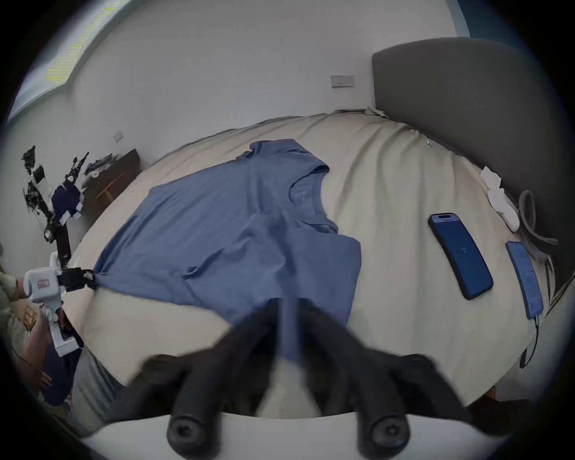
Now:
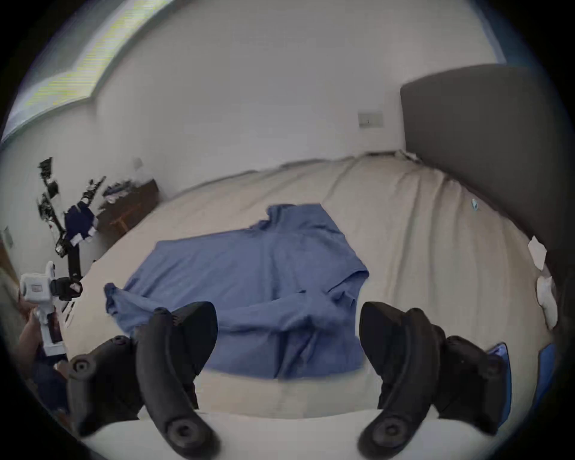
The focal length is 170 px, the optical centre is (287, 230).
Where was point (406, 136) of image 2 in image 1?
[375, 96]
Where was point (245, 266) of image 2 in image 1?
[235, 178]
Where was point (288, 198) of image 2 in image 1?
[266, 138]
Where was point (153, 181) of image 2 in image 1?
[134, 150]
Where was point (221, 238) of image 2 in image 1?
[211, 169]
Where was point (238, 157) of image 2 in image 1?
[218, 117]
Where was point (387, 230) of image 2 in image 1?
[345, 150]
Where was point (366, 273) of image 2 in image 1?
[326, 168]
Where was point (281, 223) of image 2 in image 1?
[262, 151]
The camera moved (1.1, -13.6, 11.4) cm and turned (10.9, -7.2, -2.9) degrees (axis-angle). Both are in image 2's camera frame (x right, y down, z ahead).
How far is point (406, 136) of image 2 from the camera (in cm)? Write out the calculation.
In image 1: (375, 96)
Lens distortion: too large to triangulate
Depth ≈ 84.6 cm
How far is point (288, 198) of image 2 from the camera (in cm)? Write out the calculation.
In image 1: (266, 138)
Lens distortion: too large to triangulate
Depth ≈ 61.5 cm
